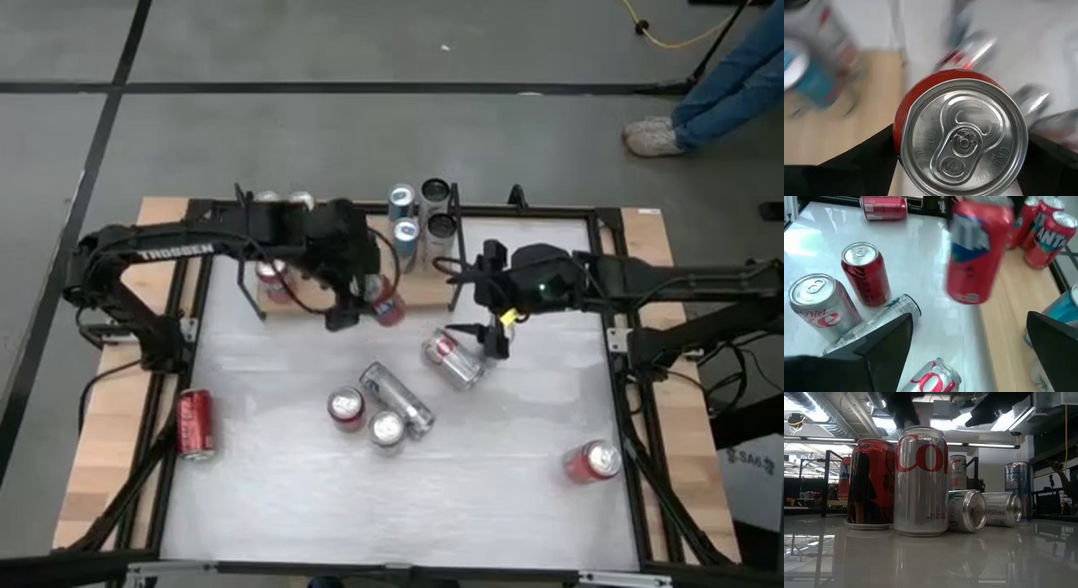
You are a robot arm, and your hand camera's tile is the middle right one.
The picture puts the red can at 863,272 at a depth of 27 centimeters.
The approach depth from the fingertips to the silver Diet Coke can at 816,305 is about 11 centimeters.
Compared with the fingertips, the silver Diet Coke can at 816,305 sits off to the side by 18 centimeters left.
